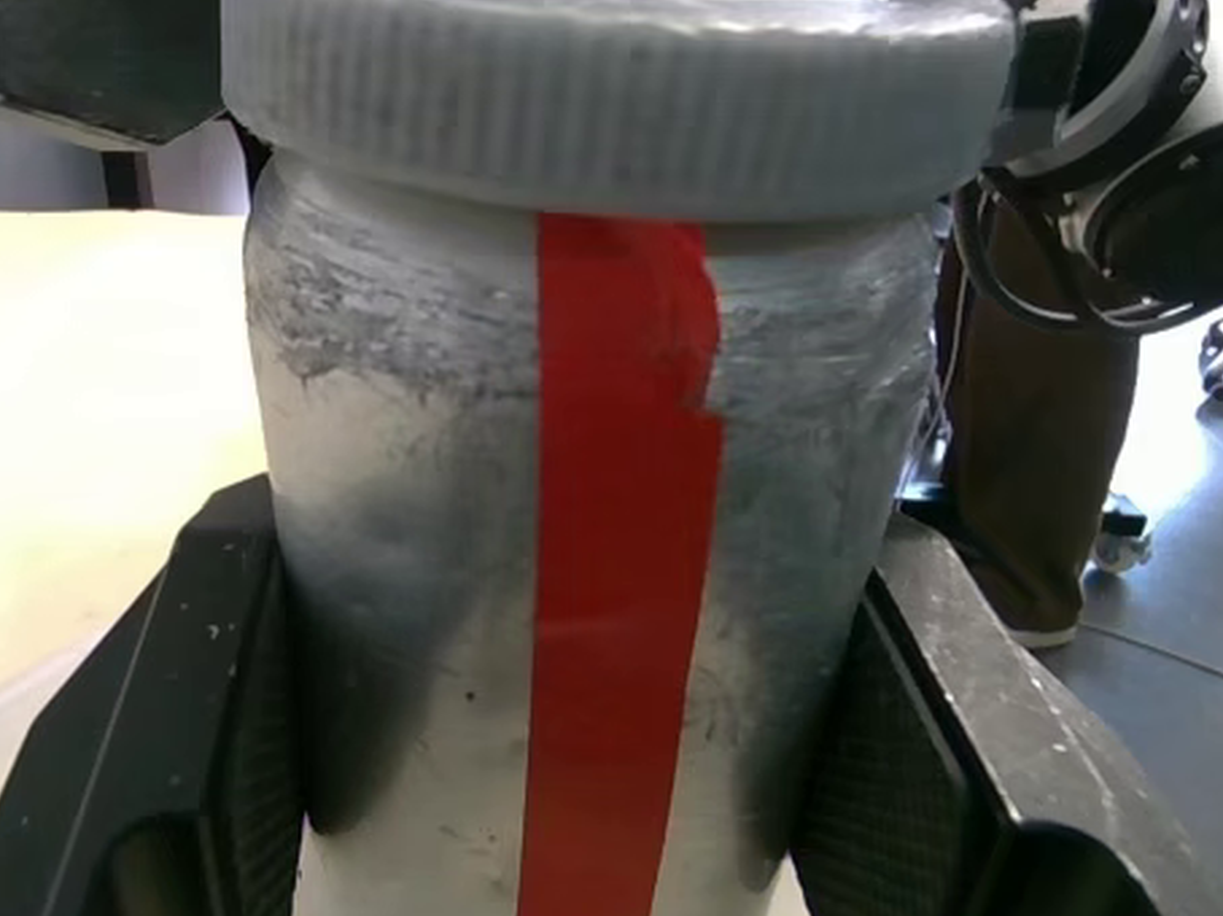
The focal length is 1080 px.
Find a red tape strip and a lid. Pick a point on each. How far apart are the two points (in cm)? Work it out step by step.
Red tape strip: pixel (629, 295), depth ≈ 5.6 cm
Lid: pixel (502, 66), depth ≈ 5.4 cm
Gap across the image ≈ 1.3 cm
Depth gap = 5.6 − 5.4 = 0.2 cm
Distance = √(gap across the image² + depth gap²) = √(1.3² + 0.2²) = 1.3 cm
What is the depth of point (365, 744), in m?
0.07
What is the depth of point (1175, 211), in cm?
27.0
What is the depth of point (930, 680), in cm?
6.4
